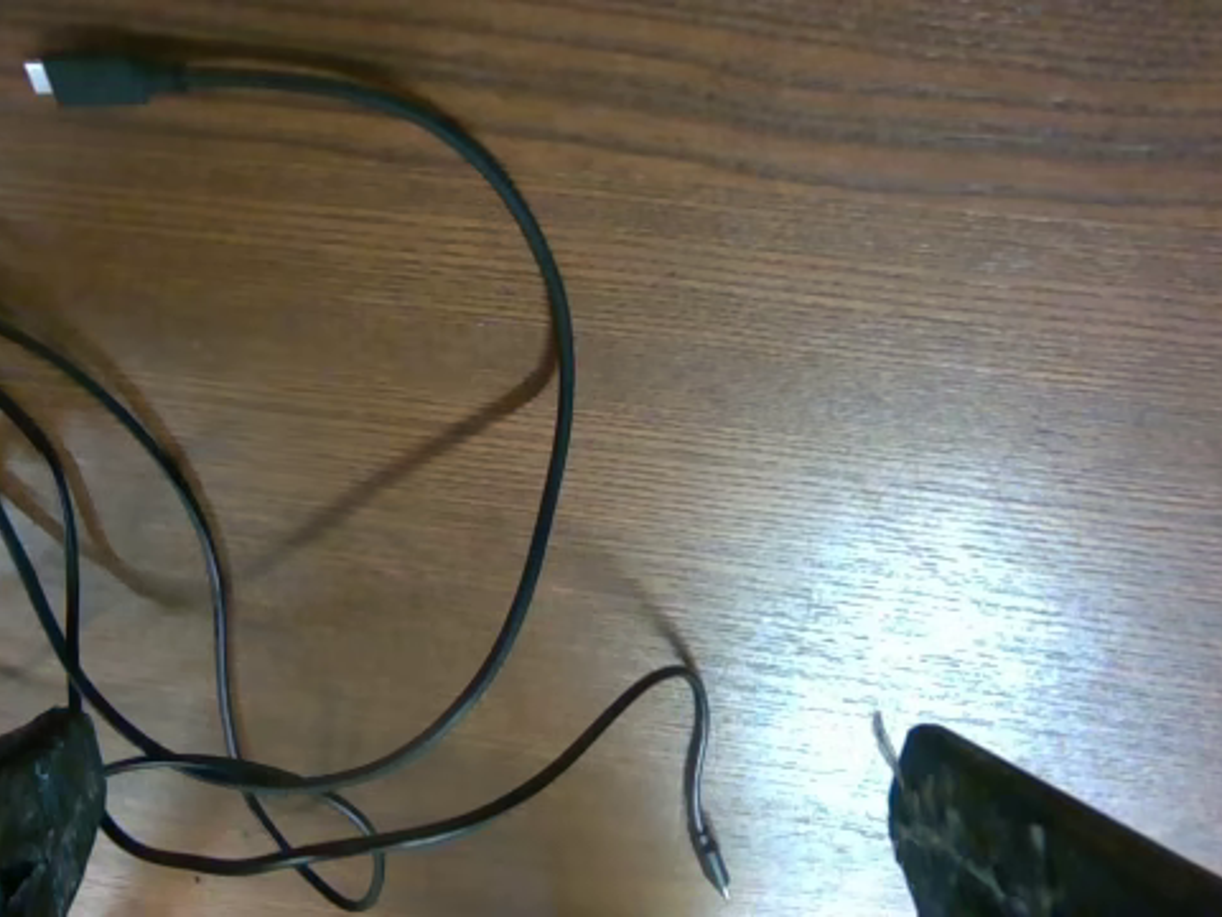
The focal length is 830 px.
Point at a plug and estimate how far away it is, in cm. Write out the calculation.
Position in the image: (82, 75)
Edge pixels: (29, 80), (184, 80)
Size in pixels = 184 - 29 = 155 px
Actual size ~ 3.9 cm
Distance = focal length * actual size / size in pixels = 830 * 3.9 / 155 = 20.9 cm
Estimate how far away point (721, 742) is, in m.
0.26
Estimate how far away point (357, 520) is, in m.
0.24
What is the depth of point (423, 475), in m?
0.23
